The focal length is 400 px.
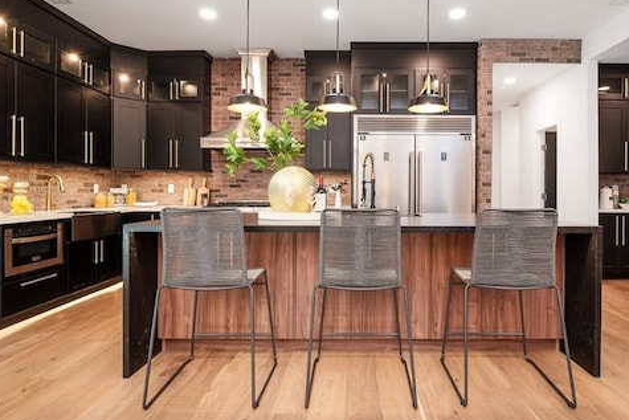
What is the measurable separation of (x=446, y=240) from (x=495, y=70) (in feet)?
11.6

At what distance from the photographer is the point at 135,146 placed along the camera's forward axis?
18.1 feet

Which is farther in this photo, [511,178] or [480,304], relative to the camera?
[511,178]

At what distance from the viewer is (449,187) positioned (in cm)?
476

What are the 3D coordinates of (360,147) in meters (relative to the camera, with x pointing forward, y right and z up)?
(4.98, 0.59, 0.78)

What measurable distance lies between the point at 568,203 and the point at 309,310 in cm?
394

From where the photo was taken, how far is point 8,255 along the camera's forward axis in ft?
11.2

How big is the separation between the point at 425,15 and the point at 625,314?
11.2 ft

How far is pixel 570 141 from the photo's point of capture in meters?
4.78

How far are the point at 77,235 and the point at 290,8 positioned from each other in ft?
10.0

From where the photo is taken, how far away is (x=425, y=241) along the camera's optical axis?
2.57 metres

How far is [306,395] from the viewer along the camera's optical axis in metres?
2.08

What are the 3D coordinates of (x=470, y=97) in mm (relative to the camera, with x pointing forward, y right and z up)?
(4750, 1937, 1392)

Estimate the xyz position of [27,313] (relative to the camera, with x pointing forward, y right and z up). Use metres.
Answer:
(3.63, -2.34, -0.84)

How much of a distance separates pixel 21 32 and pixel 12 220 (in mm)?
1750

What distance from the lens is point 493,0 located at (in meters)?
3.62

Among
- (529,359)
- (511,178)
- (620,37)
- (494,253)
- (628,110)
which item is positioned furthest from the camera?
(511,178)

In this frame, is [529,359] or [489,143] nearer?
[529,359]

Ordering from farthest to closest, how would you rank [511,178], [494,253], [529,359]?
[511,178], [529,359], [494,253]

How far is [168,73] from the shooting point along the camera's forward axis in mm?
5567

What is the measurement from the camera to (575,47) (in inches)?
177

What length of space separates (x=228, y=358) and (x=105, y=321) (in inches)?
58.8

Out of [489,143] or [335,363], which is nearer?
[335,363]
